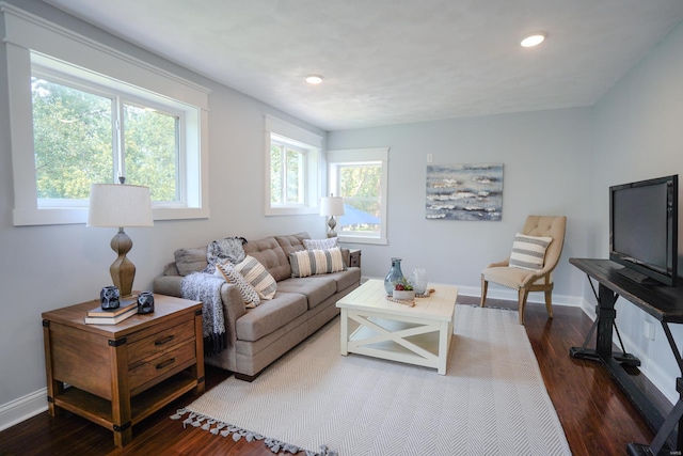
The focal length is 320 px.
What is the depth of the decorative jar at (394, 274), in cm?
282.2
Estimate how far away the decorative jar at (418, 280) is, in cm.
283.4
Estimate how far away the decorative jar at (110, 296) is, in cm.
175.9
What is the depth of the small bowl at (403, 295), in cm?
265.4
